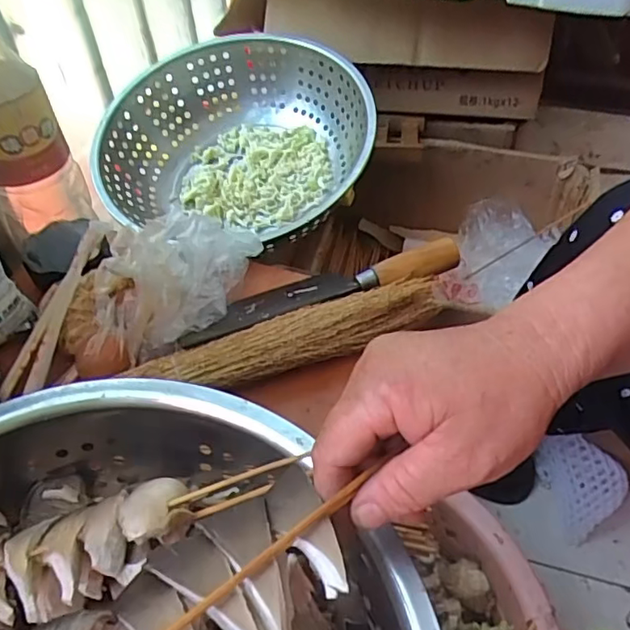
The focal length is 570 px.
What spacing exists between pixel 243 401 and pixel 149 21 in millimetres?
724

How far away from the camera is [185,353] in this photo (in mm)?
477

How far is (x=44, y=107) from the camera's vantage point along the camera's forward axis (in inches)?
17.63

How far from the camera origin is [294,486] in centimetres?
26.9

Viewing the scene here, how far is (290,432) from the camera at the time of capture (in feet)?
1.158

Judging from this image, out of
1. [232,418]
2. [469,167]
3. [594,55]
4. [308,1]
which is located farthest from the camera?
[594,55]

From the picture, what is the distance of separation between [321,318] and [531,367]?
268 mm

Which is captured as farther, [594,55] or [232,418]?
[594,55]

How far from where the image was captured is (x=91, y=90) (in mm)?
755

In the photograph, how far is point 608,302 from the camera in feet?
0.830

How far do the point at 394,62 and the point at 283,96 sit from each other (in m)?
0.165

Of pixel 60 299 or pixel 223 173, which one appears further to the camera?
pixel 223 173

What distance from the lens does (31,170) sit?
45.7 cm

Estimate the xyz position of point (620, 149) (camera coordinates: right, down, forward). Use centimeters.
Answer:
(63.1, -34.1, 118.5)

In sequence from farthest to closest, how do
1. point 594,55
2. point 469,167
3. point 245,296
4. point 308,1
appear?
point 594,55
point 469,167
point 308,1
point 245,296

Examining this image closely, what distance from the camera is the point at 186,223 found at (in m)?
0.513

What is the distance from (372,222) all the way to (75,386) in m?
0.663

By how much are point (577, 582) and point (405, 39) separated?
0.712m

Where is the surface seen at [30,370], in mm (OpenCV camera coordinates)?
(-245, 48, 495)

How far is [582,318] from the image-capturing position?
0.250m

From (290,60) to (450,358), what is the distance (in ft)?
2.055

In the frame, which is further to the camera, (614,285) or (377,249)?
(377,249)

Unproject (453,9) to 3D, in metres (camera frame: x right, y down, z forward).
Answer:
(0.162, -0.358, 0.672)
